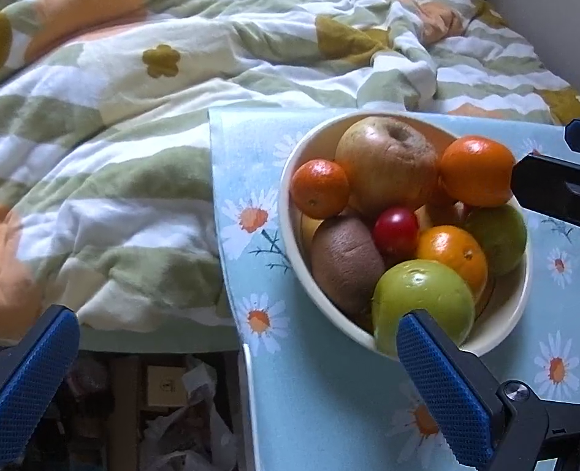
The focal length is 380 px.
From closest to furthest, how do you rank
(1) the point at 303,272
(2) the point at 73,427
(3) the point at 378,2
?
1. (1) the point at 303,272
2. (2) the point at 73,427
3. (3) the point at 378,2

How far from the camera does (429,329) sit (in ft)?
0.341

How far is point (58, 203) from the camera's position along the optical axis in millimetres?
431

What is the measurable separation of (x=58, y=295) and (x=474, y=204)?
457 millimetres

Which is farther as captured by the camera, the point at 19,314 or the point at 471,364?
the point at 19,314

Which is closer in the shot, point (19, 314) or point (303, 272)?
point (303, 272)

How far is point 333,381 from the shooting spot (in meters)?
0.219

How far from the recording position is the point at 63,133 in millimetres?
481

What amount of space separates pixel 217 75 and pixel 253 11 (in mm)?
200

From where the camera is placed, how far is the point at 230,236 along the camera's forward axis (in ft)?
0.834

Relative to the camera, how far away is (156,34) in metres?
0.561

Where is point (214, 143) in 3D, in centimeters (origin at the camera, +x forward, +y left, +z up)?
(29.3, 6.0, 7.4)

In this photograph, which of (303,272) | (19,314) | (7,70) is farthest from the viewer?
(7,70)

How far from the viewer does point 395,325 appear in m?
0.170

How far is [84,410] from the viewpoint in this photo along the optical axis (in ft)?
1.879

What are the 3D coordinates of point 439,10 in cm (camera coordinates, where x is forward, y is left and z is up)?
(84.1, -43.2, 59.5)

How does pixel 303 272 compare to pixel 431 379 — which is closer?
pixel 431 379

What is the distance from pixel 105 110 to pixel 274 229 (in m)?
0.414

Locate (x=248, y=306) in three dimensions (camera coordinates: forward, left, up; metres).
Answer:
(0.232, 0.025, -0.044)

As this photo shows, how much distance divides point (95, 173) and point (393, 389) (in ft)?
1.428

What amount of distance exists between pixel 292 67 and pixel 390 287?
575 mm

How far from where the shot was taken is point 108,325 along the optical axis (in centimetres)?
40.3

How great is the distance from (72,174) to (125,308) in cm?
21.8
